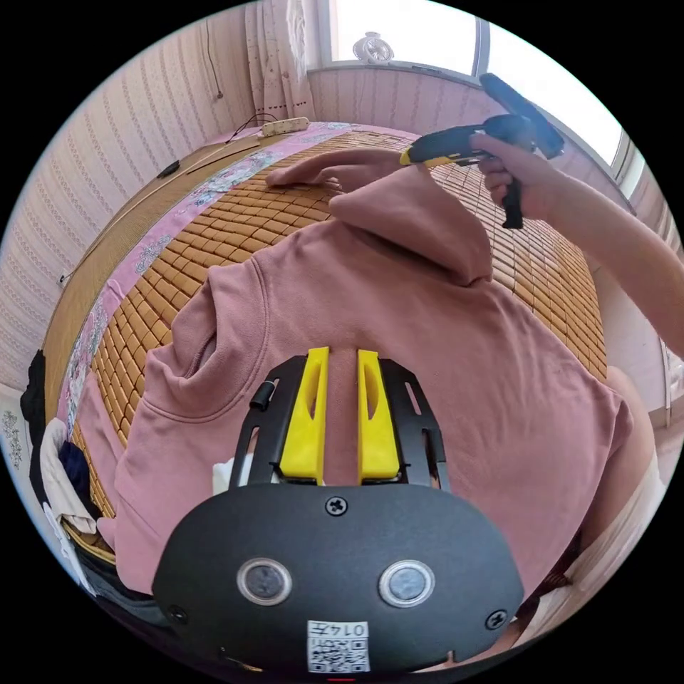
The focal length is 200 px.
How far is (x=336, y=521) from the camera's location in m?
0.041

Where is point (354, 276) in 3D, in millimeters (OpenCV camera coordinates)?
(8, -73, 190)

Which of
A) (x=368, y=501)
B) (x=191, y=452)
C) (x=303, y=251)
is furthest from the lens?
(x=303, y=251)

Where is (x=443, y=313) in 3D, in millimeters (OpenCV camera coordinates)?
(95, -35, 179)

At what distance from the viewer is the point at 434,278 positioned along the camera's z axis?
0.622 feet

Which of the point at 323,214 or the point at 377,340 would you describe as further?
the point at 323,214

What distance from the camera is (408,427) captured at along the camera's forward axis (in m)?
0.075

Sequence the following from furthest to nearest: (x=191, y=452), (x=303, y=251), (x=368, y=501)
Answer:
1. (x=303, y=251)
2. (x=191, y=452)
3. (x=368, y=501)

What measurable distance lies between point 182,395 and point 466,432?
10.15 inches

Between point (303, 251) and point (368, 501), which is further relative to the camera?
point (303, 251)

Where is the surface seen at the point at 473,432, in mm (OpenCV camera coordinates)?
(111, 72, 145)

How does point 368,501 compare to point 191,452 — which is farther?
point 191,452

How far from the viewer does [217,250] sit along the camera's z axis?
0.246 meters

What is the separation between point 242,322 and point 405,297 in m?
0.155

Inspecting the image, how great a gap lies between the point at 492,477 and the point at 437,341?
0.459 ft

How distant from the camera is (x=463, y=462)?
0.137 meters

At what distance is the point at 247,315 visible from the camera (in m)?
0.170

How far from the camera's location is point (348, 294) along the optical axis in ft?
0.603

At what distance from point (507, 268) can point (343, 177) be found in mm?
295

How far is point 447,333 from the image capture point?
172 millimetres

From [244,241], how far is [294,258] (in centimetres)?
12.2

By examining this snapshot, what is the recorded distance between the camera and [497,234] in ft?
0.833

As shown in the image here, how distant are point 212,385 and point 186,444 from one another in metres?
0.070
